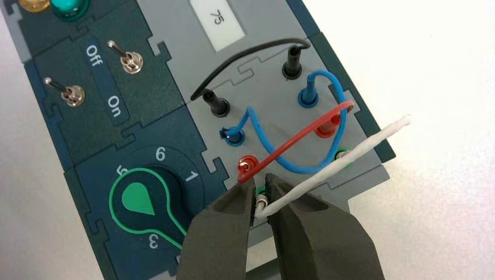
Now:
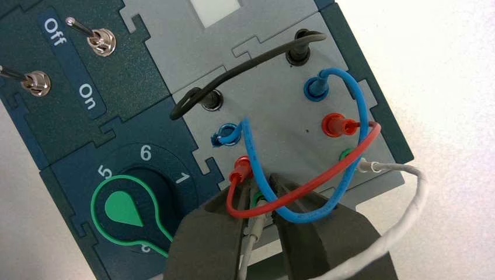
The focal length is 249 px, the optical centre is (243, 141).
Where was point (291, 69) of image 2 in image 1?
[287, 82]
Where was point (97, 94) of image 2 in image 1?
[123, 104]
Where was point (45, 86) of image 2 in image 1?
[80, 98]
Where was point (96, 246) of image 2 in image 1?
[106, 242]
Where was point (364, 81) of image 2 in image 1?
[348, 91]
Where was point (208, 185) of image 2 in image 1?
[214, 183]
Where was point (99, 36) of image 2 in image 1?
[130, 57]
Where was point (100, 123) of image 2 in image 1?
[122, 129]
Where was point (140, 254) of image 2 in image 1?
[148, 250]
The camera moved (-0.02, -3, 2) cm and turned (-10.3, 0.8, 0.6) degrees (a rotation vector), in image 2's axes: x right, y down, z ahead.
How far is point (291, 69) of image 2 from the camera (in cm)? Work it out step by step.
In image 1: (287, 82)
Lens distortion: small
Without the rotation = (287, 82) rotated by (10.3, -0.8, -0.6) degrees = (285, 32)
Disparity in y = 32 − 69 = -37 px
Pixels from centre = 32 − 141 = -109 px
Depth = (focal length × move down − pixels from centre × move ahead) / disparity = (249 × (-3) − (-109) × 2) / (-37) = (-747 − (-218)) / (-37) = -529 / (-37) = 14.3 cm
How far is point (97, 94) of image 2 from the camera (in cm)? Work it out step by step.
In image 1: (123, 104)
Lens distortion: small
Without the rotation = (123, 104) rotated by (10.3, -0.8, -0.6) degrees = (113, 57)
Disparity in y = 57 − 94 = -37 px
Pixels from centre = 57 − 141 = -84 px
Depth = (focal length × move down − pixels from centre × move ahead) / disparity = (249 × (-3) − (-84) × 2) / (-37) = (-747 − (-168)) / (-37) = -579 / (-37) = 15.6 cm
